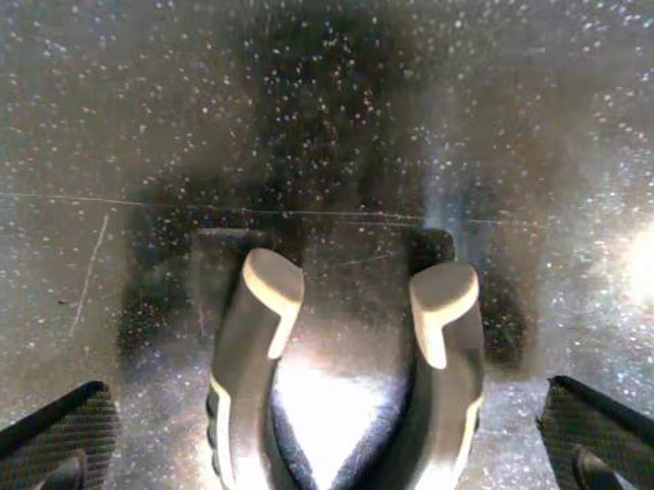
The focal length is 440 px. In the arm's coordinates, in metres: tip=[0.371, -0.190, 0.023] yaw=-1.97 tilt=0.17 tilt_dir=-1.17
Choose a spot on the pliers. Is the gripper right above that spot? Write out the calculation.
Pliers: pixel (423, 462)
Going straight down, the gripper lands at: (316, 382)
Offset right in the image ≈ 0.022 m
Offset up in the image ≈ -0.011 m
Image right, in the arm's axes = (cos(yaw), sin(yaw)) = (cos(-1.97), sin(-1.97)) = (-0.389, -0.921)
Image up, in the arm's axes = (-sin(yaw), cos(yaw)) = (0.921, -0.389)
Move = offset right × image right + offset up × image up = 0.022 × (-0.389, -0.921) + (-0.011) × (0.921, -0.389) = (-0.019, -0.016) m
Target = tip + move = (0.371, -0.190) + (-0.019, -0.016) = (0.352, -0.206) m
Distance to move = √((-0.019)² + (-0.016)²) = 0.025 m
Lined up (within 0.02 m)? 0.025 ≥ 0.02, so no
